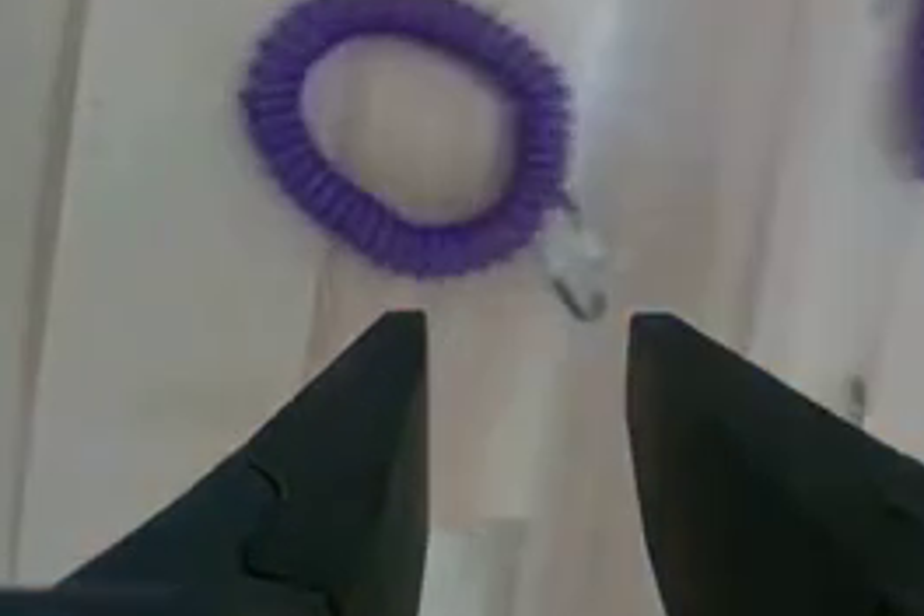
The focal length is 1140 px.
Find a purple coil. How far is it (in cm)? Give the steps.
Location: (383, 8)
Endpoints: (270, 31), (544, 213)
Apparent size = √((544 - 270)² + (213 - 31)²) = 329 px
Real size ≈ 5.6 cm
Distance from the camera = focal length · real size / apparent size = 1140 · 5.6 / 329 = 19.4 cm
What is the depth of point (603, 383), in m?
0.202
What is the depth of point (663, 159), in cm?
20.0
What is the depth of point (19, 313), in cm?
18.7
